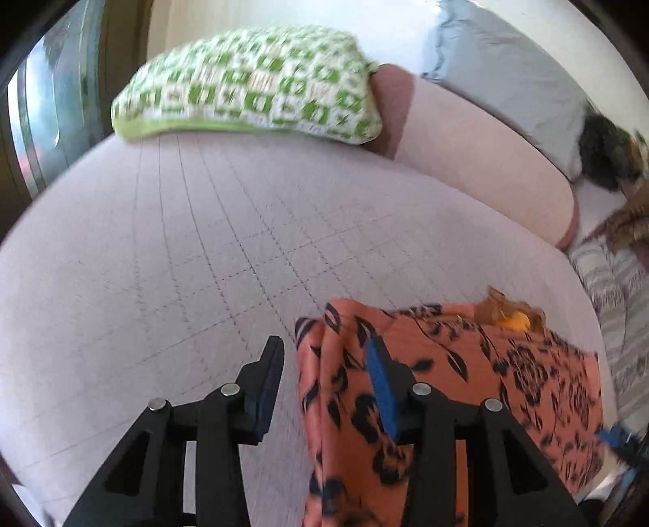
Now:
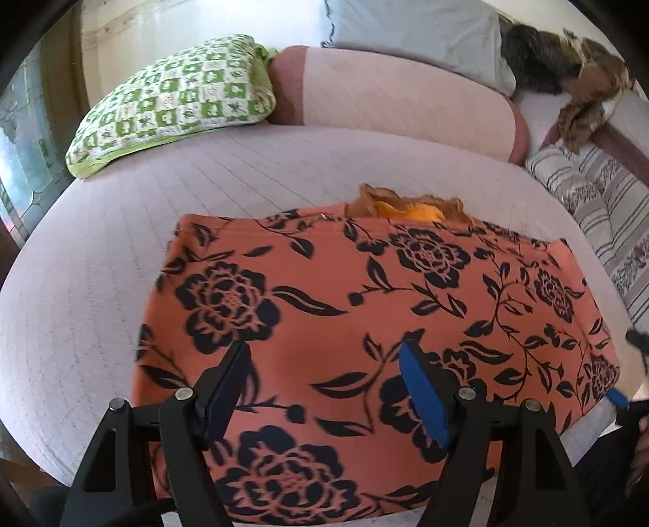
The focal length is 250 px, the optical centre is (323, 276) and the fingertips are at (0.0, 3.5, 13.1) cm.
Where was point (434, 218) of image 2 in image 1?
[524, 327]
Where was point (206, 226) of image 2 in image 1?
[369, 323]
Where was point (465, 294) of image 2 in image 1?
[542, 411]
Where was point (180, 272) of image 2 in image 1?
[347, 388]
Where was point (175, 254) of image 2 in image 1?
[336, 358]
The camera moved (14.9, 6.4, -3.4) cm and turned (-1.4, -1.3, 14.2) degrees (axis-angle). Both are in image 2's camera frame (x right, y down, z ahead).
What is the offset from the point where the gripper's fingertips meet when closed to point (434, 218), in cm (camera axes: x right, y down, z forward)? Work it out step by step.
In image 1: (524, 327)
Lens distortion: too large to triangulate
Depth: about 27.7 cm
Right of the camera: about 13.4 cm
Down from the camera: about -7.1 cm
Offset = (right, down, depth) - fingertips = (13.4, -7.1, 27.7) - (0.0, 3.5, 13.1) = (13.4, -10.6, 14.6) cm
Is that point where the fingertips would close? no
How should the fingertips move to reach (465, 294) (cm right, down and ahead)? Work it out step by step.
In image 1: (542, 411)
Lens distortion: too large to triangulate
Depth: about 19.0 cm
Right of the camera: about 12.2 cm
Down from the camera: about 1.6 cm
Offset = (right, down, depth) - fingertips = (12.2, 1.6, 19.0) - (0.0, 3.5, 13.1) = (12.2, -1.9, 5.9) cm
Is that point where the fingertips would close? no
